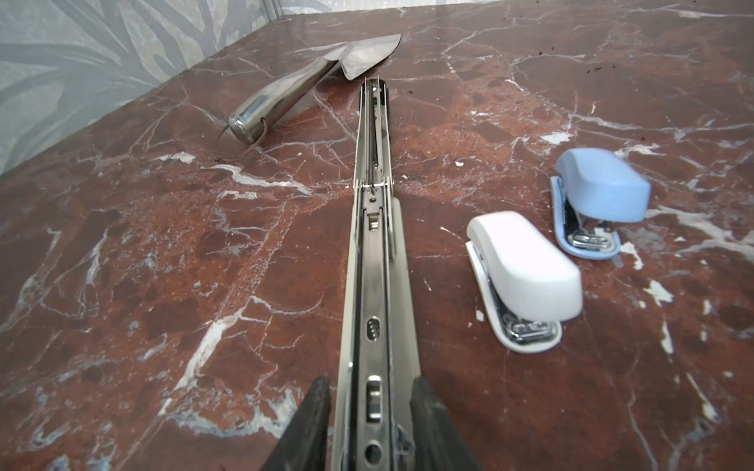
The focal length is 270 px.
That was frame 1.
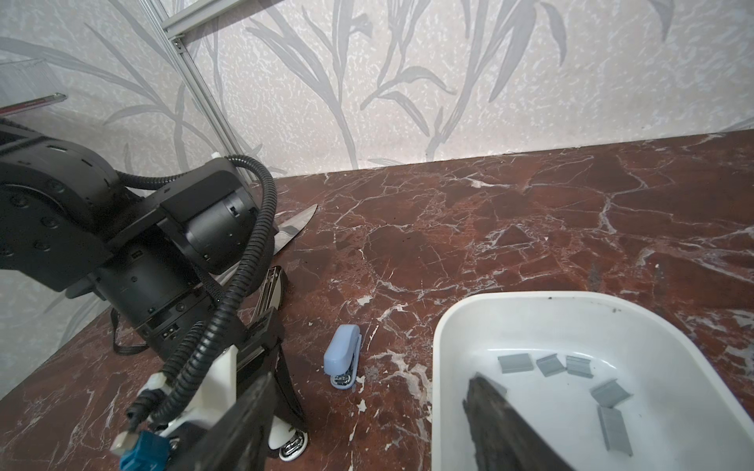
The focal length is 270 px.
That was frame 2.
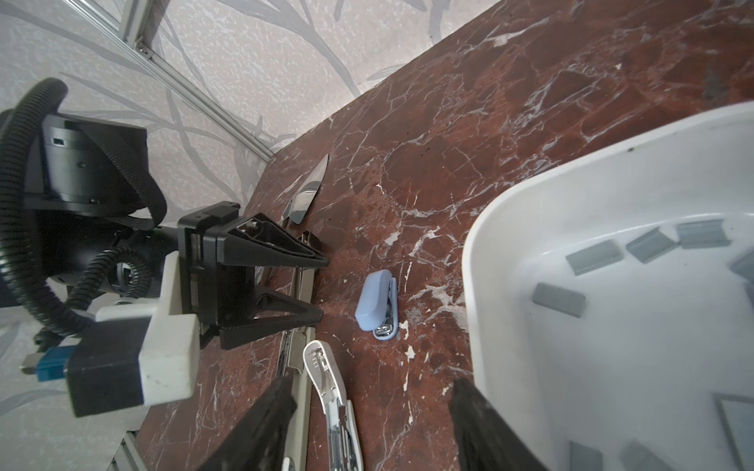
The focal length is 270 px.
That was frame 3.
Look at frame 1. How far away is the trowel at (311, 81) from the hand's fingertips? The Euclidean distance from the gripper fingertips to the trowel at (311, 81) is 29.3 centimeters.
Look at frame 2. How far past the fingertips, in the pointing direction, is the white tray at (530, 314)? Counting only the direction the gripper points, the white tray at (530, 314) is ahead of the jaw tips by 11.7 centimeters.
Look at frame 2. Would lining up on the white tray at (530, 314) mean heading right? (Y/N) Y
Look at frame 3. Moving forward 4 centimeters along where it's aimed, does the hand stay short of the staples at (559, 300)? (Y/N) Y
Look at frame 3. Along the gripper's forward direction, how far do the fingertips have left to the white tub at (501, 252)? Moving straight along its axis, the tool tip reaches the level of the white tub at (501, 252) after 9.8 centimeters.
